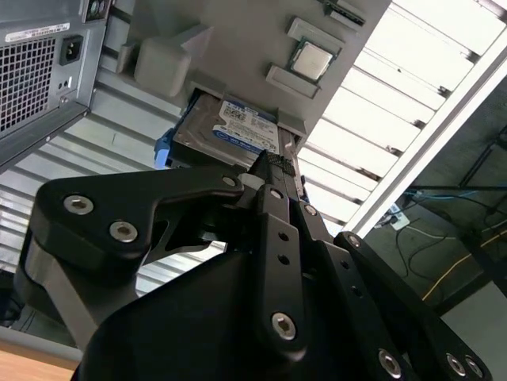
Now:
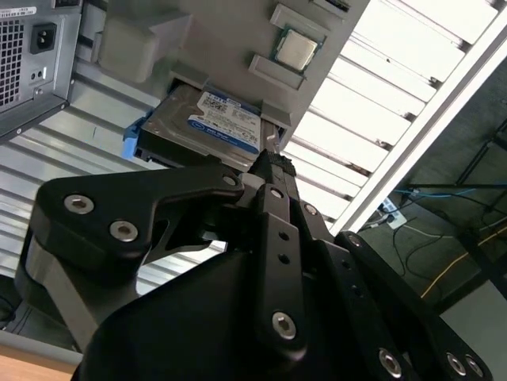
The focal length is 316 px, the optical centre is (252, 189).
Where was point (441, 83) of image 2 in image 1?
[450, 92]
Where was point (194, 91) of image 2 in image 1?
[214, 101]
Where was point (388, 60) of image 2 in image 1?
[399, 70]
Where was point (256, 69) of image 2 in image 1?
[273, 79]
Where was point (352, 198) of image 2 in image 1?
[361, 202]
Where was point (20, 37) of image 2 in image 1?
[52, 50]
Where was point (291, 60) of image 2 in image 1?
[307, 70]
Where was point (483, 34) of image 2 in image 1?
[491, 47]
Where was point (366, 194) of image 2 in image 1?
[375, 198]
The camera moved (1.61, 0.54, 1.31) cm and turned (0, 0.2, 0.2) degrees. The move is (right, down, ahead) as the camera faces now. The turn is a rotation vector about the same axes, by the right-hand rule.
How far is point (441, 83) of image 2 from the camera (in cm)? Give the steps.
In image 1: (450, 92)
Lens distortion: small
Corrected for the turn = (450, 92) rotated by (0, -0.2, -0.2) degrees = (448, 92)
Parallax in y = 92 − 83 = 9 px, too small to triangulate
Depth by eye ≈ 32.5 cm
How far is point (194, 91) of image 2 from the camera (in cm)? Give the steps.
In image 1: (214, 101)
Lens distortion: small
Corrected for the turn = (214, 101) rotated by (0, -0.2, -0.2) degrees = (213, 101)
Parallax in x = 213 − 194 = 19 px
Pixels from centre = 213 − 252 = -39 px
Depth = (focal length × move right − pixels from centre × move ahead) / parallax = (316 × 1.61 − (-39) × 1.31) / 19 = (508.76 − (-51.09)) / 19 = 559.85 / 19 = 29.5 cm
